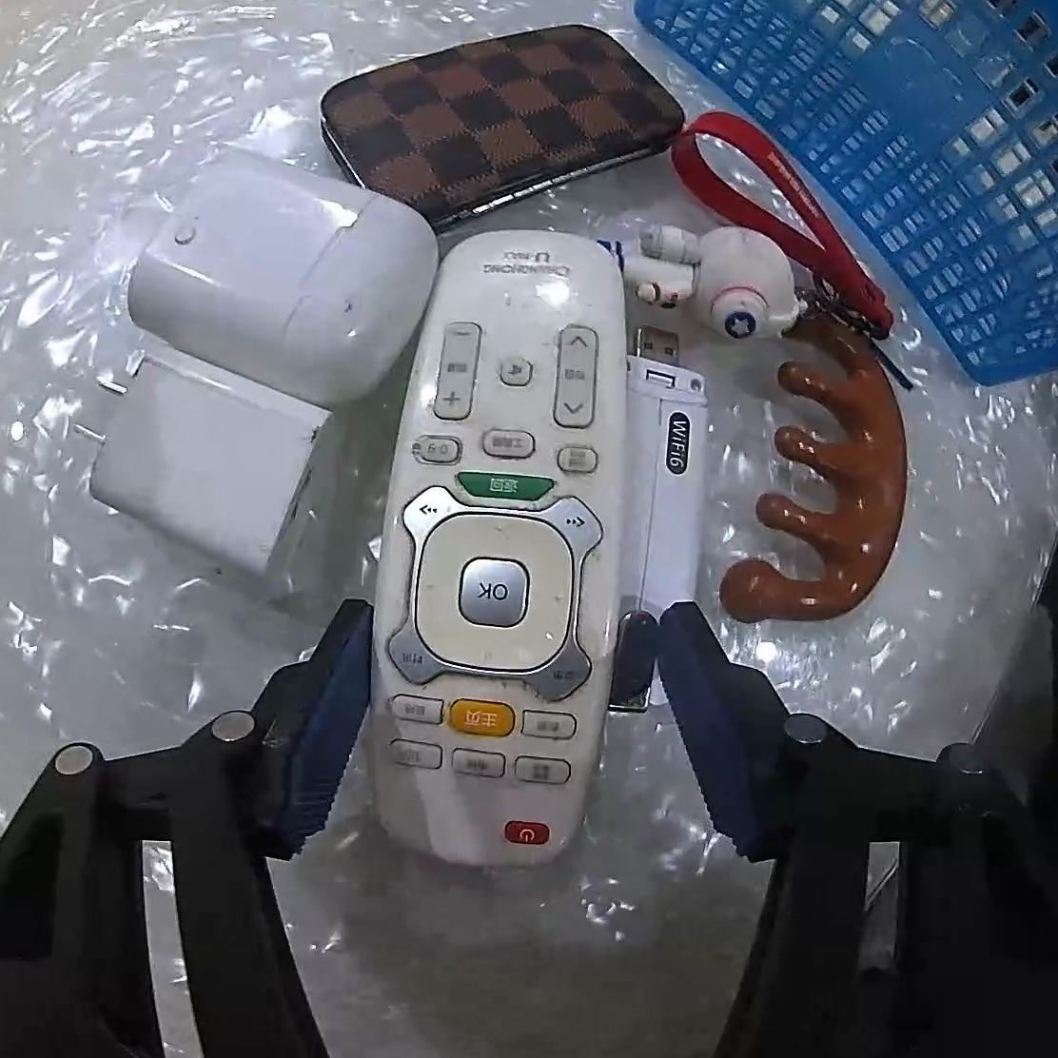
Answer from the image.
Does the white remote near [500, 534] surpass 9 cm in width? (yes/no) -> no
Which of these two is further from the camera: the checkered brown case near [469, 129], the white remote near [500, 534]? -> checkered brown case
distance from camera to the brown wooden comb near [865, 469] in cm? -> 14.7
